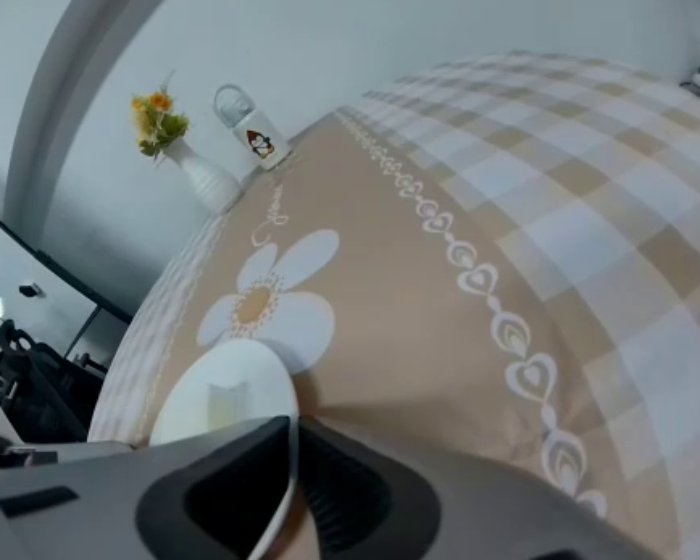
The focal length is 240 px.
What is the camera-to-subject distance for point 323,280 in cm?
16.8

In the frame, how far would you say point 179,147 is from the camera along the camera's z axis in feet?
1.30

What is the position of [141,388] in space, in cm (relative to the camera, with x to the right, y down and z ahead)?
(-25.8, 13.7, 21.8)

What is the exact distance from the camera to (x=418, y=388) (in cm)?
9.4

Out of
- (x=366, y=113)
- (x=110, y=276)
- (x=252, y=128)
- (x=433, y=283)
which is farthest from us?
(x=110, y=276)

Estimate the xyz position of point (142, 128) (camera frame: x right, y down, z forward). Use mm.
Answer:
(-379, -308, 323)

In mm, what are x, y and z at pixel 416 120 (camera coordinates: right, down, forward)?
(83, -183, 261)

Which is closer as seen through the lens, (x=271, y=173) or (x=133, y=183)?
(x=271, y=173)

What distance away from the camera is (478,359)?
91 millimetres

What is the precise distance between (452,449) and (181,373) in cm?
23.5

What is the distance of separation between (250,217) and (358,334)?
315mm

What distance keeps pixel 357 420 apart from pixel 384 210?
14.2 centimetres

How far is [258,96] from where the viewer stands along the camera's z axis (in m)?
0.53

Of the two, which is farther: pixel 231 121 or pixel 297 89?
pixel 297 89

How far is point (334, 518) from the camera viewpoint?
2.61 inches

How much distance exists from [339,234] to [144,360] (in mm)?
336

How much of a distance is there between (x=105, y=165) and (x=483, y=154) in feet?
3.32

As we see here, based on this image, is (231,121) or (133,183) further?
(133,183)

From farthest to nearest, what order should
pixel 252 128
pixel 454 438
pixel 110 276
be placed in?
pixel 110 276, pixel 252 128, pixel 454 438

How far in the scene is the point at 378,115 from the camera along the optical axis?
1.129 ft

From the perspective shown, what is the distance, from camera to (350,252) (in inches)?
6.76

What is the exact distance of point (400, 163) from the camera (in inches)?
8.44

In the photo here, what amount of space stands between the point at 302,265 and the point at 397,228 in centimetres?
7.9
